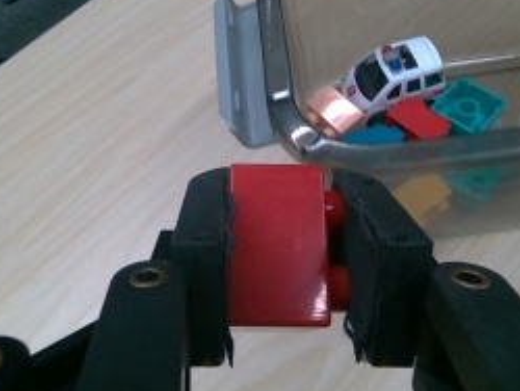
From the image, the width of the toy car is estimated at 1.4 in.
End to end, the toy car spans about 2.4 in.
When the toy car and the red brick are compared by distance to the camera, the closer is the red brick.
